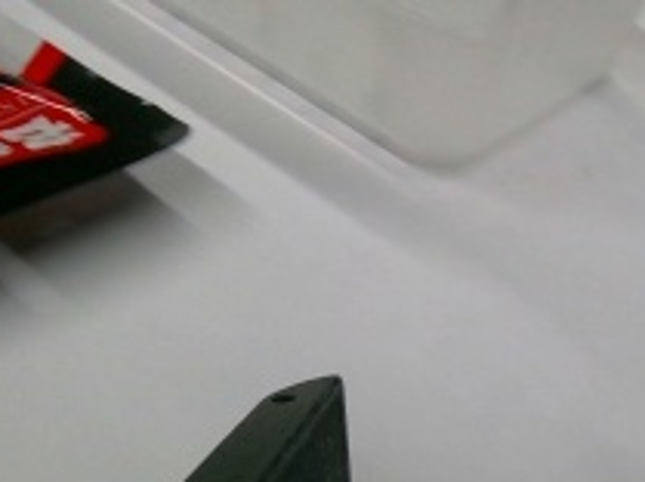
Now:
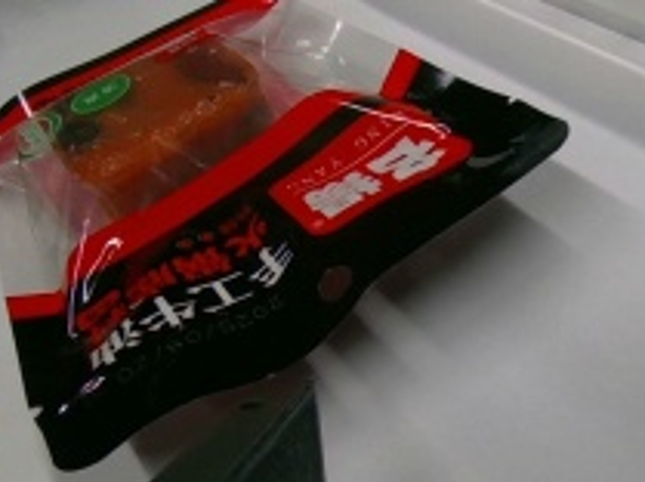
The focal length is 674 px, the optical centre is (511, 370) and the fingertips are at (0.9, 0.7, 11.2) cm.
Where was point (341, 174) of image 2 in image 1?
out of view
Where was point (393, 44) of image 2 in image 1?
[38, 35]
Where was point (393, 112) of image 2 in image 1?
[31, 93]
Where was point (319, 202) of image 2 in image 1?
out of view
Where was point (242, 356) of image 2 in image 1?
out of view
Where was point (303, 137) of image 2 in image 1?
out of view
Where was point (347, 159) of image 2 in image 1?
out of view
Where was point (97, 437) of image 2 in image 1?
out of view
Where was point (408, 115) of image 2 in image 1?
[48, 98]
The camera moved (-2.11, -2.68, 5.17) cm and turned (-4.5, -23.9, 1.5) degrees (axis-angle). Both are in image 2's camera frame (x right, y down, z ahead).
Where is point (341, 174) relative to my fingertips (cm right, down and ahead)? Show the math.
In image 1: out of view, so can't triangulate
Estimated depth ≈ 15.1 cm
Right of the camera = (x - centre x) · depth / focal length = (341 - 511) · 15.1 / 674 = -3.8 cm
Down from the camera = (y - centre y) · depth / focal length = (174 - 370) · 15.1 / 674 = -4.4 cm
From the fingertips = (right, down, depth) - fingertips = (-3.8, -4.4, 15.1) - (0.9, 0.7, 11.2) = (-4.7, -5.1, 3.9) cm
Between the fingers? no
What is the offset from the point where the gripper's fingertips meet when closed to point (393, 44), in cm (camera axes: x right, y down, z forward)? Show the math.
In image 1: (38, 35)
Lens distortion: small, but the parallax is too slight for a reliable depth
Estimated depth ≈ 20.1 cm
Right of the camera = (x - centre x) · depth / focal length = (393 - 511) · 20.1 / 674 = -3.5 cm
Down from the camera = (y - centre y) · depth / focal length = (44 - 370) · 20.1 / 674 = -9.7 cm
From the fingertips = (right, down, depth) - fingertips = (-3.5, -9.7, 20.1) - (0.9, 0.7, 11.2) = (-4.4, -10.4, 8.9) cm
Between the fingers? no
